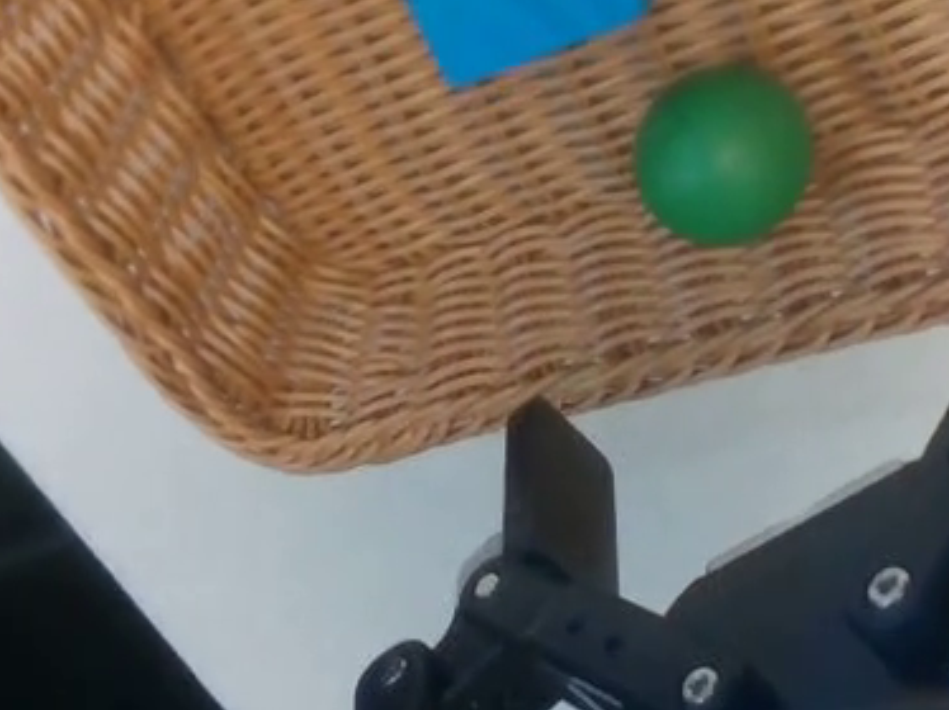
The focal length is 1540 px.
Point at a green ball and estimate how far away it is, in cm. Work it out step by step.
Pixel: (721, 143)
Endpoints: (660, 221), (789, 92)
Span in the image = √((789 - 660)² + (221 - 92)²) = 182 px
Physical span ≈ 4.3 cm
Distance from the camera = focal length × physical span / span in the image = 1540 × 4.3 / 182 = 36.4 cm
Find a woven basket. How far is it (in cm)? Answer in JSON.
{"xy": [351, 257], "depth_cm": 45.0}
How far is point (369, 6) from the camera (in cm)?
39.2
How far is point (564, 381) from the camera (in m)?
0.404
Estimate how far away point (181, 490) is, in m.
0.552
